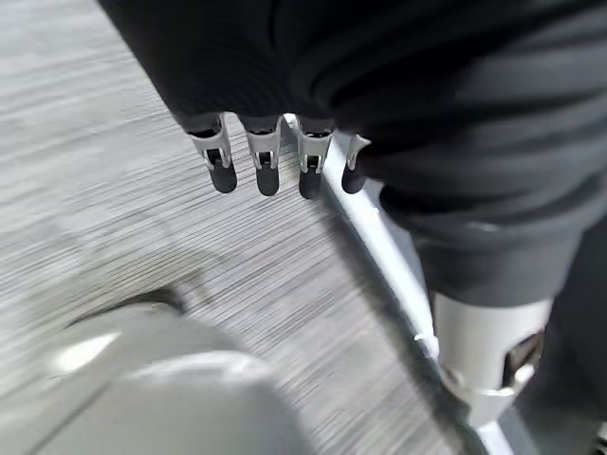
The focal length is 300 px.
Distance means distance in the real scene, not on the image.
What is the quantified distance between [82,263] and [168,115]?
0.317 m

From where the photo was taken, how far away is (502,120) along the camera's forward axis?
0.146ft

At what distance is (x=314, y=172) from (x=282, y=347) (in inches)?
19.19

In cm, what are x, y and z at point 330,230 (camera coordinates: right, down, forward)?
(4.6, -3.1, 66.2)

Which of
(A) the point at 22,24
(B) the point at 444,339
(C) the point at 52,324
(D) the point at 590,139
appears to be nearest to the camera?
(D) the point at 590,139

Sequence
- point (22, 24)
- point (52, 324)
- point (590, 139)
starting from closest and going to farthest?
point (590, 139) < point (52, 324) < point (22, 24)

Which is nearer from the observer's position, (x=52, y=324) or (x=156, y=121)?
(x=52, y=324)

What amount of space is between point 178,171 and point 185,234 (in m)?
0.126

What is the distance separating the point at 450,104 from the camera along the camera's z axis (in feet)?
0.151

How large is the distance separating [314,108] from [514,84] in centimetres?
4.7

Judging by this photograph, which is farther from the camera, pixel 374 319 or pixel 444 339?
pixel 374 319

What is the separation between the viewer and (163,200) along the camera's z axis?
1.807ft

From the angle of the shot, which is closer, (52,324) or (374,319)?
(52,324)

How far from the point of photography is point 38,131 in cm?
49.9

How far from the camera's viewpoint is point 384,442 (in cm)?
62.9

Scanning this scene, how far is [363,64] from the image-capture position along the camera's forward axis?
0.052m

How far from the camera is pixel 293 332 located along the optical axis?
59.6 cm

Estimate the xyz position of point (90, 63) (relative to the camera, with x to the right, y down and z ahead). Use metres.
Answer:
(-0.412, -0.339, 0.545)

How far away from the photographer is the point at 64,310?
47.4 centimetres

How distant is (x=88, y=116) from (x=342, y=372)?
0.696 metres

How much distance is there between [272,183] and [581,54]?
170mm

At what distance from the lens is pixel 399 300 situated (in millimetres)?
528

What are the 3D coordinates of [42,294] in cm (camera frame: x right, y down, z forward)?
(-43.0, 8.0, 46.7)
